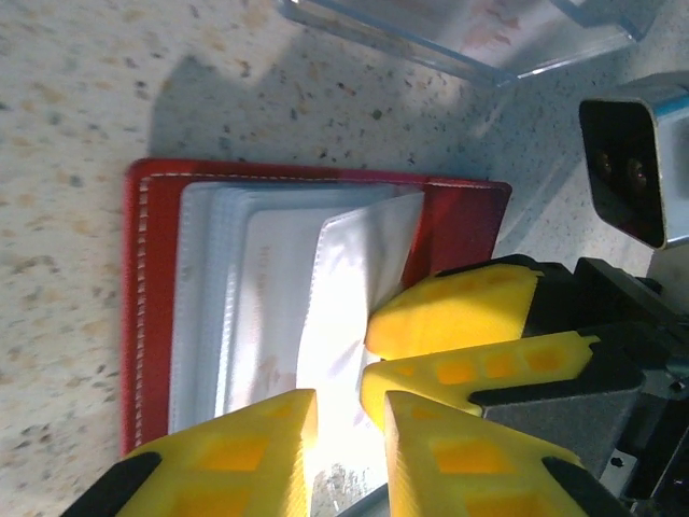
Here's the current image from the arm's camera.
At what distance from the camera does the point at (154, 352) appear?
Roughly 103 mm
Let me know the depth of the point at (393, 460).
Roughly 78 mm
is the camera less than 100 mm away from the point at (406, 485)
Yes
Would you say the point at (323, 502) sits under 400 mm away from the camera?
Yes
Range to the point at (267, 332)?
Roughly 115 mm
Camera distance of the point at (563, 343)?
Roughly 112 mm
